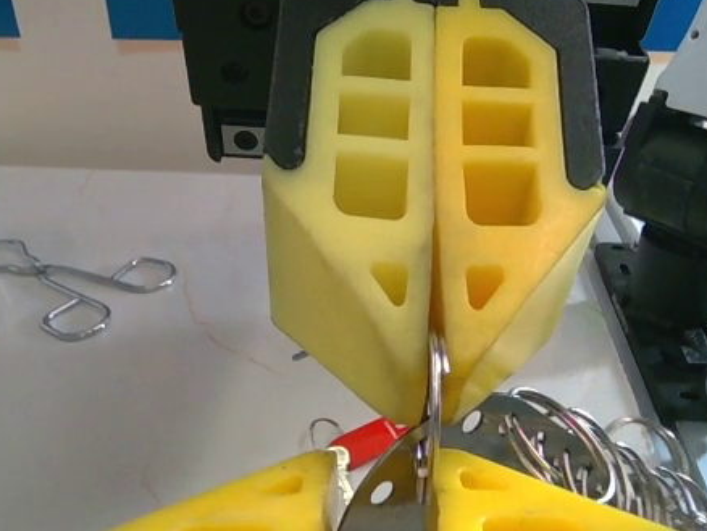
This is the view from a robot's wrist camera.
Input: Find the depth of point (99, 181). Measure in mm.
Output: 665
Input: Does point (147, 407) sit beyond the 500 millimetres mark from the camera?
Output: No.
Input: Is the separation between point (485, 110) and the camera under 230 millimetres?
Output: Yes.
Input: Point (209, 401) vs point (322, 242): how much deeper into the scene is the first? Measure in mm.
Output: 291
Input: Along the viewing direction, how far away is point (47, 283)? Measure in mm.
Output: 491
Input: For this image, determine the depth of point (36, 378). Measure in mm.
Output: 397
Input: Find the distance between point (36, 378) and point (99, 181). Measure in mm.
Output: 318
